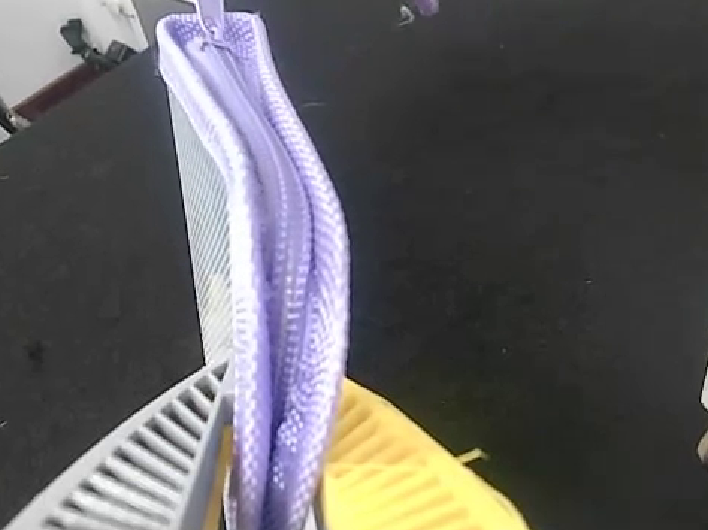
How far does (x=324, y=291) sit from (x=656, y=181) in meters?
0.32

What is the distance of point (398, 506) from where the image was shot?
92 mm

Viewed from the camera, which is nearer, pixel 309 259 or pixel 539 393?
pixel 309 259

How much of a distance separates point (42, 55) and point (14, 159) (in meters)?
1.28

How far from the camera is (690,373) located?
0.30 m

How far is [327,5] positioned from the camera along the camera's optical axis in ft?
1.74

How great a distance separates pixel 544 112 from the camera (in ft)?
1.39

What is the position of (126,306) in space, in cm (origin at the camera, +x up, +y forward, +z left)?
(-2.1, 34.0, 11.5)

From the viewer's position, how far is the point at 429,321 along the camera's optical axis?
33.5cm

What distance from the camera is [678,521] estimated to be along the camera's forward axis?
259 millimetres

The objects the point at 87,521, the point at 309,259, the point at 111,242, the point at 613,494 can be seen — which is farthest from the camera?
the point at 111,242

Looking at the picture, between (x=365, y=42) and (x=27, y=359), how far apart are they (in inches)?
12.34

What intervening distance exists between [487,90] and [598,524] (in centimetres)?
28.0

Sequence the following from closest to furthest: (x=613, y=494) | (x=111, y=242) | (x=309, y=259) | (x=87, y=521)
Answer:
1. (x=87, y=521)
2. (x=309, y=259)
3. (x=613, y=494)
4. (x=111, y=242)

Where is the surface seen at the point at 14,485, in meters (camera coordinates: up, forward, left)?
(-0.094, 0.288, 0.145)

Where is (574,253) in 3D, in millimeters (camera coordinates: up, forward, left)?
(6, 350, -112)

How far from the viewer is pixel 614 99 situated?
0.42 metres

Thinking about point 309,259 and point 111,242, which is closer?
point 309,259

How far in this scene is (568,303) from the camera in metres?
0.33

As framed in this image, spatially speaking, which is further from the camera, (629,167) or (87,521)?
(629,167)

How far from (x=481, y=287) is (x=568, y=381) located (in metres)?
0.06

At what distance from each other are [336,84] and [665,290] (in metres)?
0.25

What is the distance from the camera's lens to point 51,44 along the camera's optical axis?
153.9 cm
